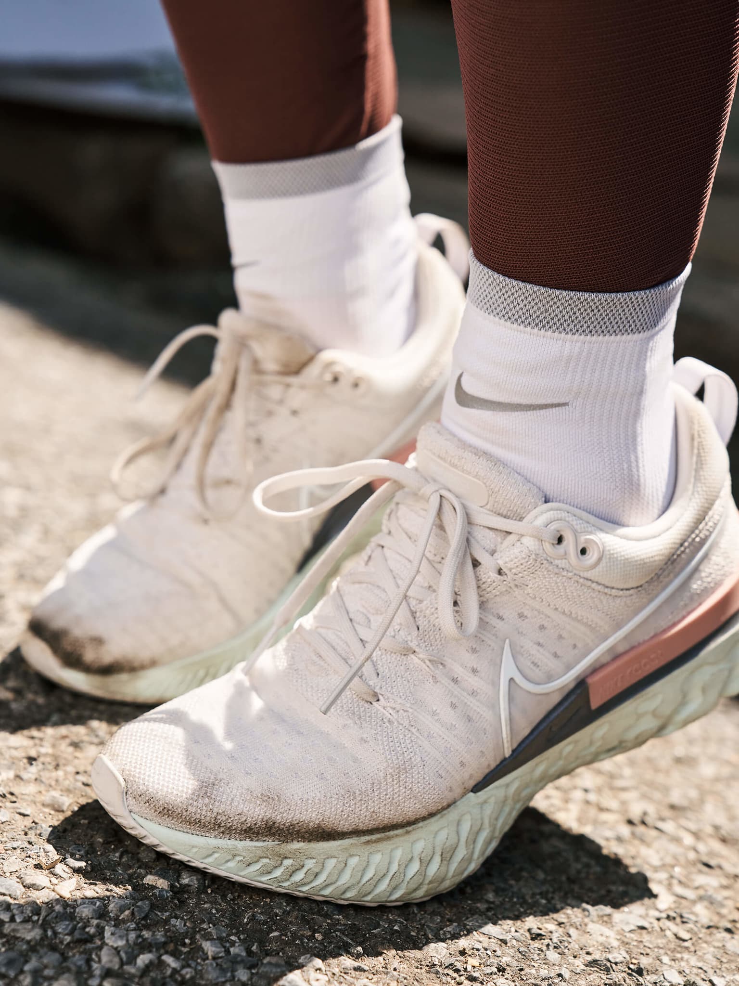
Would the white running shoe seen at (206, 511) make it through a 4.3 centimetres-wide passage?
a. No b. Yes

a

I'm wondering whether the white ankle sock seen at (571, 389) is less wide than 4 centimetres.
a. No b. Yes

a

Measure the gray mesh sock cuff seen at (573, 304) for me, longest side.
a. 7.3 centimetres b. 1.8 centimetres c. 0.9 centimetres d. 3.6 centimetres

a

